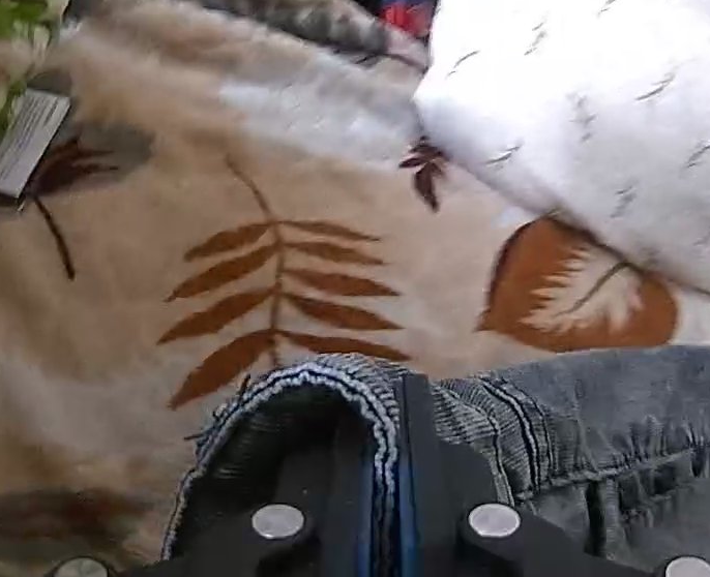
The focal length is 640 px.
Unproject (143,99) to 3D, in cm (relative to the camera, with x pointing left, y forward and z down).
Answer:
(10.4, 28.7, -9.0)

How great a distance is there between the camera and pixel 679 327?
35.8 centimetres

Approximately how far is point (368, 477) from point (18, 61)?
0.699 ft

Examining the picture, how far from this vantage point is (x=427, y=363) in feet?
0.872

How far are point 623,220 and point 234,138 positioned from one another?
227 mm

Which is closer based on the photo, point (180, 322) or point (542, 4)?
point (180, 322)

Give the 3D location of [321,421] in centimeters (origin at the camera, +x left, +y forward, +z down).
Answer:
(0.6, 10.9, 2.3)

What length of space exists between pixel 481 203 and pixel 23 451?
273 mm

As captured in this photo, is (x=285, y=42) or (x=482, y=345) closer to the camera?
(x=482, y=345)

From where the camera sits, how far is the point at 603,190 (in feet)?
1.129

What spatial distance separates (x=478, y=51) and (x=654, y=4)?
0.112 m

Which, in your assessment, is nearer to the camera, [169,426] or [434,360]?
[169,426]

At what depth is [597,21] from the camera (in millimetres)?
319

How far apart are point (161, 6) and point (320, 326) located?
7.67 inches

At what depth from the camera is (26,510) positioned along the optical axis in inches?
6.46

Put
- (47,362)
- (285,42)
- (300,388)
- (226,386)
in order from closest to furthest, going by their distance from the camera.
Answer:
(300,388) → (47,362) → (226,386) → (285,42)

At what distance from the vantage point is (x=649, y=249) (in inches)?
14.24

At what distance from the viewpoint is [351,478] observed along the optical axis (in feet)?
0.300

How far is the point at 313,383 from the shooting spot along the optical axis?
4.22 inches

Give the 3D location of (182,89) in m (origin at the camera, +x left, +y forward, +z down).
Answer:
(0.088, 0.301, -0.099)

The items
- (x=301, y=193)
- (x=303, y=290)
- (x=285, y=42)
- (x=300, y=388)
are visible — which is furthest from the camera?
(x=285, y=42)

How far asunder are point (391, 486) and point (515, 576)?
28mm

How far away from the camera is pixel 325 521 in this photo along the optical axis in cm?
8.3
